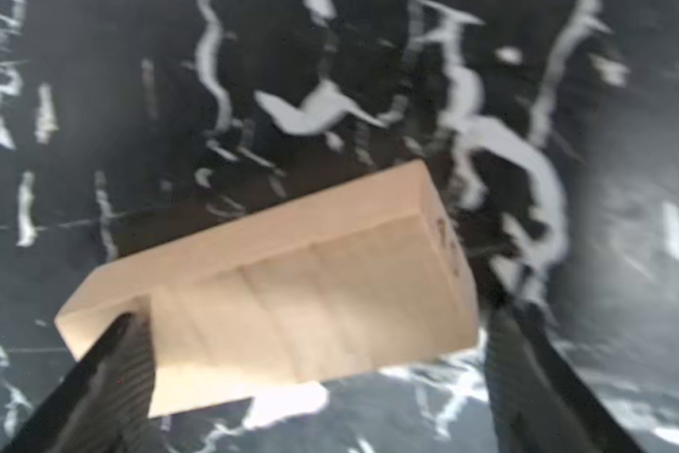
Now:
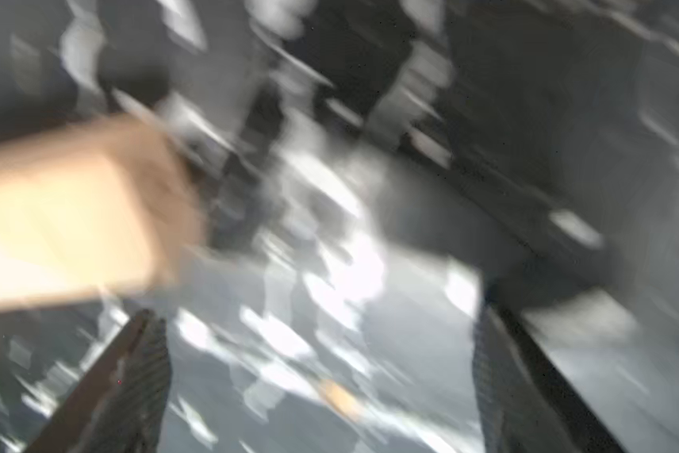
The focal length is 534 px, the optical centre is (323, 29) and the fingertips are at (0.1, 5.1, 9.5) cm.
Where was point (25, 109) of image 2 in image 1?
[158, 137]
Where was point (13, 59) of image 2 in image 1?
[145, 84]
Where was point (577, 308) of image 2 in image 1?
out of view
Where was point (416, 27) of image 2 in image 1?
out of view
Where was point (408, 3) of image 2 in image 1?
out of view
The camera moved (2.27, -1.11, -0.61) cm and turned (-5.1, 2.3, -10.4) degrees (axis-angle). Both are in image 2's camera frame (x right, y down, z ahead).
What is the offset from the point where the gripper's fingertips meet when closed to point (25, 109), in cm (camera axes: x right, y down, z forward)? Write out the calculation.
In image 1: (158, 137)
Lens distortion: small
Without the rotation = (158, 137) rotated by (5.1, -2.3, 10.4) degrees = (124, 56)
Parallax in x = 124 − 25 = 99 px
Pixels from centre = 124 − 323 = -199 px
Depth = (focal length × move right − pixels from centre × move ahead) ÷ parallax = (534 × 2.27 − (-199) × (-0.61)) ÷ 99 = (1212.18 − 121.39) ÷ 99 = 1090.79 ÷ 99 = 11.0 cm
Right of the camera ≈ -6.1 cm
Down from the camera ≈ 1.5 cm
Offset = (right, down, depth) − fingertips = (-6.1, 1.5, 11.0) − (0.1, 5.1, 9.5) = (-6.2, -3.6, 1.5) cm
Between the fingers? no
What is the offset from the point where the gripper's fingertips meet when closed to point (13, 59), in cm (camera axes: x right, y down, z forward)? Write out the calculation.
In image 1: (145, 84)
Lens distortion: small
Without the rotation = (145, 84) rotated by (5.1, -2.3, 10.4) degrees = (119, 2)
Parallax in x = 119 − 13 = 106 px
Pixels from centre = 119 − 323 = -204 px
Depth = (focal length × move right − pixels from centre × move ahead) ÷ parallax = (534 × 2.27 − (-204) × (-0.61)) ÷ 106 = (1212.18 − 124.44) ÷ 106 = 1087.74 ÷ 106 = 10.3 cm
Right of the camera = (x − centre x) × depth ÷ focal length = (13 − 323) × 10.3 ÷ 534 = -6.0 cm
Down from the camera = (y − centre y) × depth ÷ focal length = (59 − 29) × 10.3 ÷ 534 = 0.6 cm
Offset = (right, down, depth) − fingertips = (-6.0, 0.6, 10.3) − (0.1, 5.1, 9.5) = (-6.1, -4.5, 0.8) cm
Between the fingers? no
